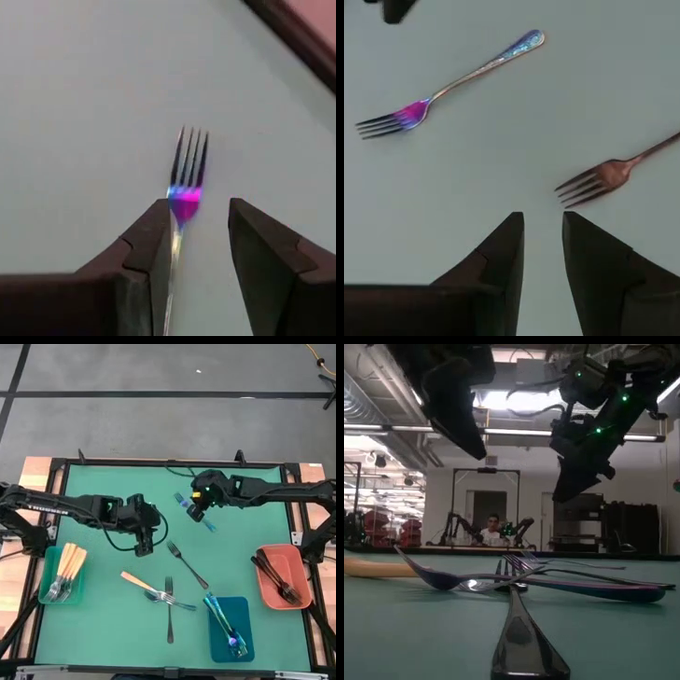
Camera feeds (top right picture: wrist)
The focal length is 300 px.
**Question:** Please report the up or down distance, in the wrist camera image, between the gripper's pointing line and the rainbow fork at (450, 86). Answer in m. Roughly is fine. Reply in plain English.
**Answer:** Offset is 0.03 m up.

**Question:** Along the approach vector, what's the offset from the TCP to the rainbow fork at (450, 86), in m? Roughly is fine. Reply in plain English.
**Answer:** Estimated 0.22 m.

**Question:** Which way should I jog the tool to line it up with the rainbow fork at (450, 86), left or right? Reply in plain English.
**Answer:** The answer is left.

